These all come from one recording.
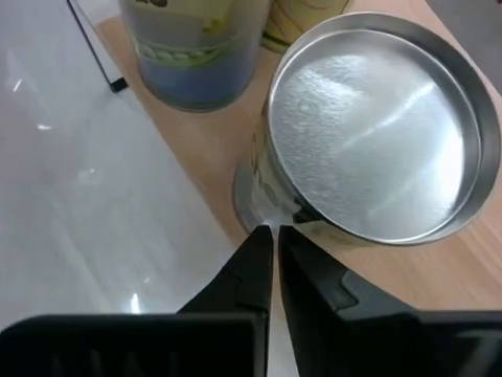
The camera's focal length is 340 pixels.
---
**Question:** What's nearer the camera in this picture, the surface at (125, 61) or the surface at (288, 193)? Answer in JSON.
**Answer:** {"estimate": "surface at (288, 193)"}

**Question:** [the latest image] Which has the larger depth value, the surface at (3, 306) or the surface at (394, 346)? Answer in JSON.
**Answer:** {"estimate": "surface at (3, 306)"}

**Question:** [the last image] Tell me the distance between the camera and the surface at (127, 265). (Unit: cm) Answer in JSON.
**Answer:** {"estimate_cm": 30.7}

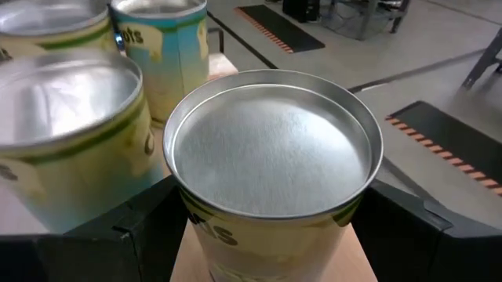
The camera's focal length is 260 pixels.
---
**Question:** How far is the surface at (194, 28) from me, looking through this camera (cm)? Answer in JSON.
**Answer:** {"estimate_cm": 18.1}

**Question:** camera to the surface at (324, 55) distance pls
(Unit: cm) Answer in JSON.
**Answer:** {"estimate_cm": 247.0}

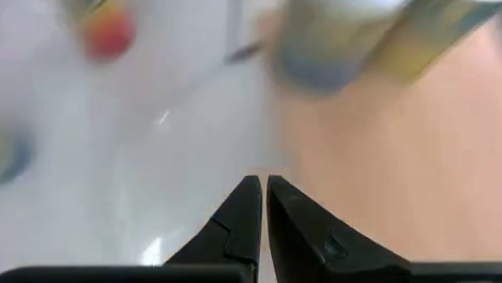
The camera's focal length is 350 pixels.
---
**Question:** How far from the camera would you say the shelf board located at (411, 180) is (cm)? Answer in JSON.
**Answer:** {"estimate_cm": 24.4}

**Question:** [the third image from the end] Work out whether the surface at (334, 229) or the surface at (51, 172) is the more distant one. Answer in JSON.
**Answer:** {"estimate": "surface at (51, 172)"}

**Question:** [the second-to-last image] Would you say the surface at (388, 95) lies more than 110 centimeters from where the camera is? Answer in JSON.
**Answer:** {"estimate": true}

